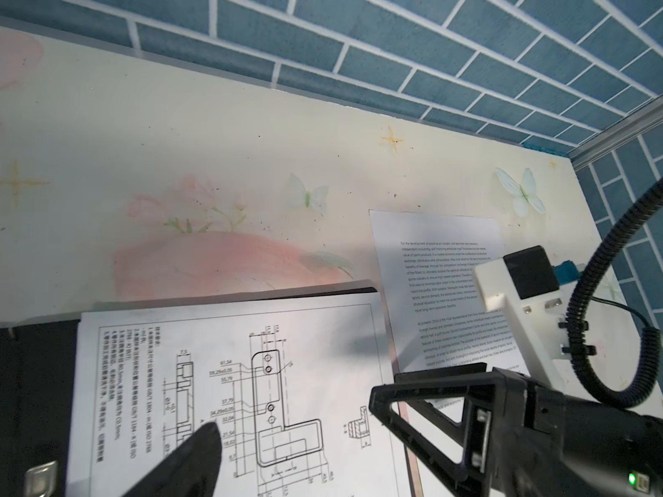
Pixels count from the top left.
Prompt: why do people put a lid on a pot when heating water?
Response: The lid traps heat and steam, so the water boils faster.

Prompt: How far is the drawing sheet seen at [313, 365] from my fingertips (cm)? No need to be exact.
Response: 14

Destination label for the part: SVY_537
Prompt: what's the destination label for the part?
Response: SVY_537

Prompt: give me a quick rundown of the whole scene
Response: A black gripper hovers over a pale tabletop or mat printed with pink flowers and butterflies. A technical drawing lies on a dark clipboard-like board, with a page of printed text beside it. A tiled wall runs along the back, and a black corrugated cable loops in on the right.

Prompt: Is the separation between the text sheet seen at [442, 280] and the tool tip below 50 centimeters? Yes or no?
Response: Yes.

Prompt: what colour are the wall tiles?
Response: Blue with pale grout lines

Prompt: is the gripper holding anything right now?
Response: No, its jaw looks open and empty above the papers.

